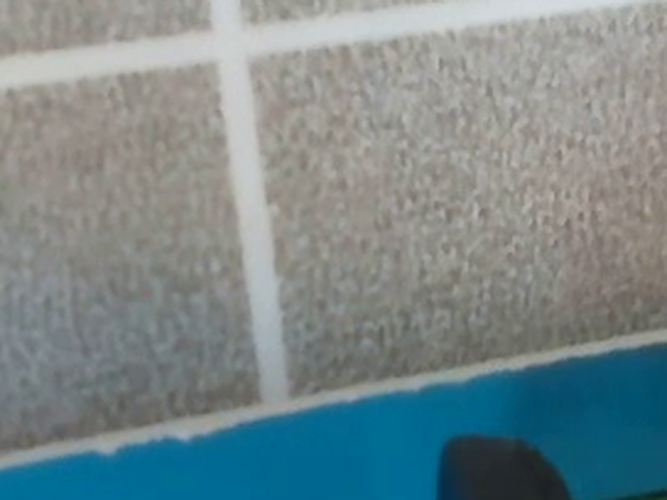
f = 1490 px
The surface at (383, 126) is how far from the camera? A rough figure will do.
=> Around 15 cm.
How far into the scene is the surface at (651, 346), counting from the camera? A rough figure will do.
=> Around 14 cm.
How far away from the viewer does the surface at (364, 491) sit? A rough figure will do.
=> Around 13 cm.
